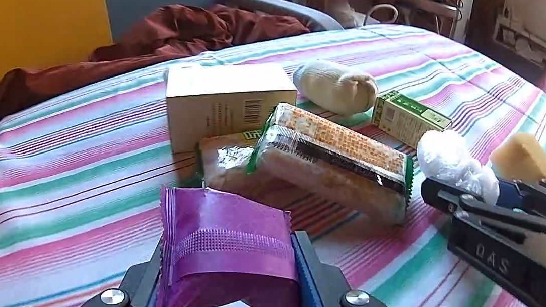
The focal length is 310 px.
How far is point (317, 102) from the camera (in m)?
0.286
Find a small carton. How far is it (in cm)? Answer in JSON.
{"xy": [208, 100], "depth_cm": 22.1}
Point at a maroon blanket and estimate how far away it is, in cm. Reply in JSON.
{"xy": [175, 32], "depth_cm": 53.3}
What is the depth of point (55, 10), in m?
0.670
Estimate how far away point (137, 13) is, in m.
0.792
